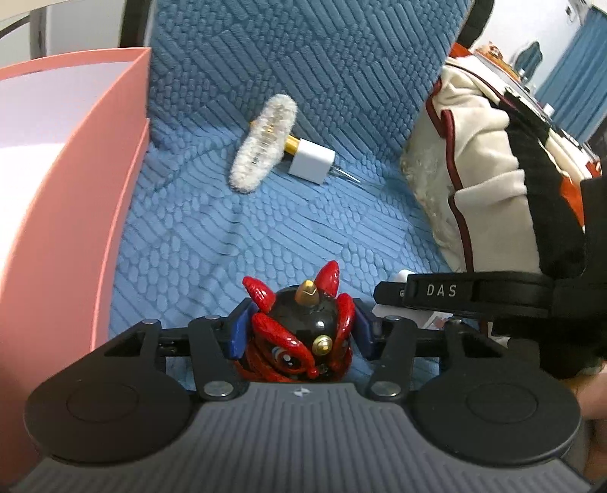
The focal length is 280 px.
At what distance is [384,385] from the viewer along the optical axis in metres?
0.062

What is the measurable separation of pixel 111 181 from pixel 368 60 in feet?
1.032

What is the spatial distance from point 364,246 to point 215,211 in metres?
0.162

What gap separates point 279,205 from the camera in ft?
1.012

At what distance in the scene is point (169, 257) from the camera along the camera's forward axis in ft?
0.737

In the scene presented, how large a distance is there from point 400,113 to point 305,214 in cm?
21.1

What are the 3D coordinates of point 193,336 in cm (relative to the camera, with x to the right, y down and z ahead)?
(-3.6, 3.2, 8.6)

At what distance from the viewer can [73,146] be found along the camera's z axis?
0.105 m

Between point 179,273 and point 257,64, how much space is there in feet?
0.789

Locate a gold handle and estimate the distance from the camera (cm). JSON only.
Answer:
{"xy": [291, 145], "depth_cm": 34.3}

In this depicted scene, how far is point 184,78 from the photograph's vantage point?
26.0 centimetres

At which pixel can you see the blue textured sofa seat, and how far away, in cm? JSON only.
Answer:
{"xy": [303, 227], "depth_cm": 29.6}

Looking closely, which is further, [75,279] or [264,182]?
[264,182]

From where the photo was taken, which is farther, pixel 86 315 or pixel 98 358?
pixel 86 315

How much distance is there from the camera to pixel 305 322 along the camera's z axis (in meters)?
0.122

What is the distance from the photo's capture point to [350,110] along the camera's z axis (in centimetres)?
35.2

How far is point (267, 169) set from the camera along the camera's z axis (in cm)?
30.7

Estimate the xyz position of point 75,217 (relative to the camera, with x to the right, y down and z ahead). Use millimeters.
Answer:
(-122, -12, 116)

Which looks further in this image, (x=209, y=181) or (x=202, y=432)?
(x=209, y=181)

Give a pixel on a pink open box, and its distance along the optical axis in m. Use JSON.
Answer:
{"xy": [76, 189], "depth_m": 0.115}
